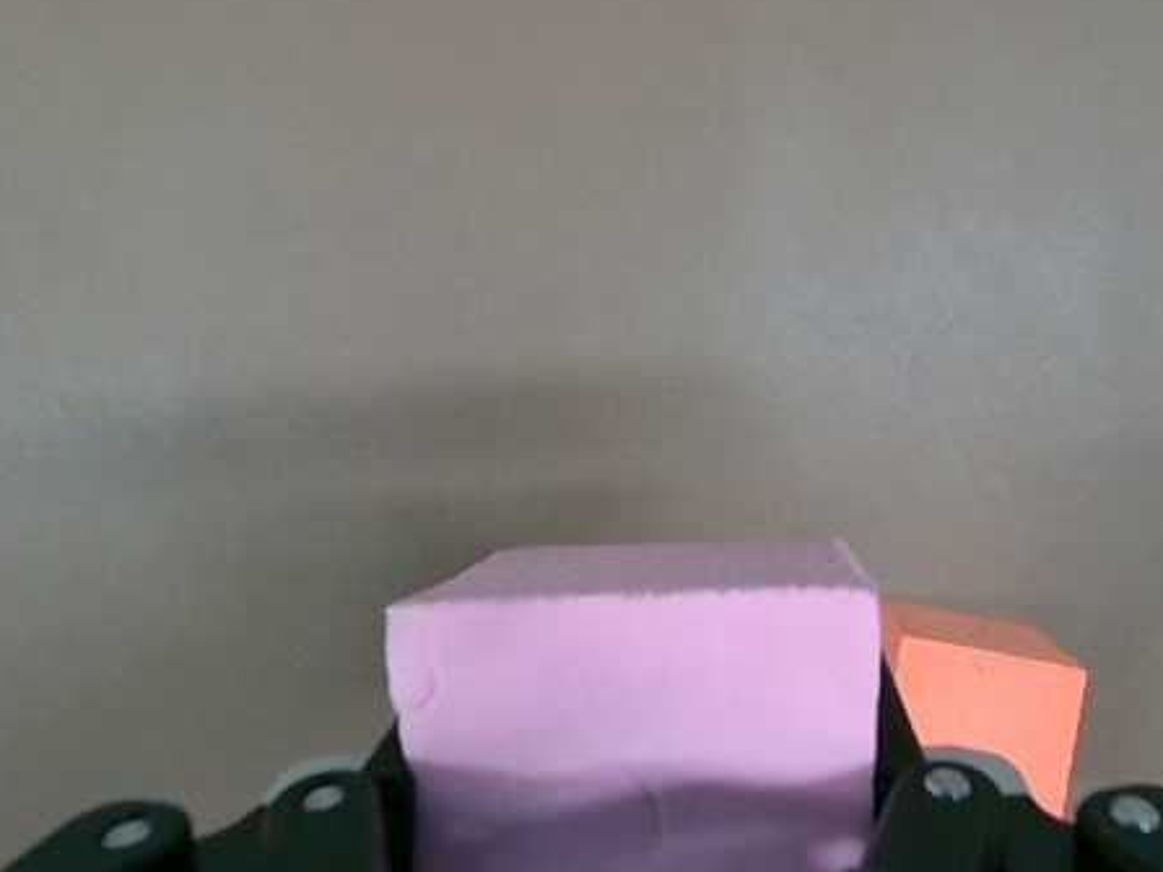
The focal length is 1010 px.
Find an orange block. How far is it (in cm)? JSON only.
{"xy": [987, 683], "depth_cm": 32.4}
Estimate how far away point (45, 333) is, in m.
0.384
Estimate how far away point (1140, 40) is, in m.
0.396
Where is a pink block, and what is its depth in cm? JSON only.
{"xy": [639, 722], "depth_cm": 12.4}
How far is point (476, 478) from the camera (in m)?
0.383
